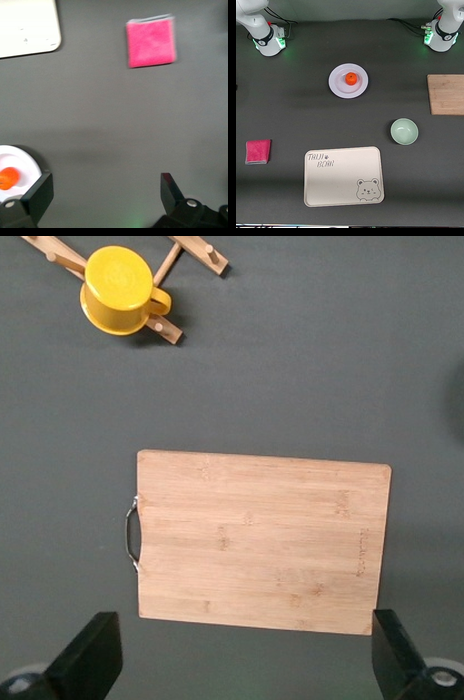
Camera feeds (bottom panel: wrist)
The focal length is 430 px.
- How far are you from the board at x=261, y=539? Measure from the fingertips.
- ~41.7 cm
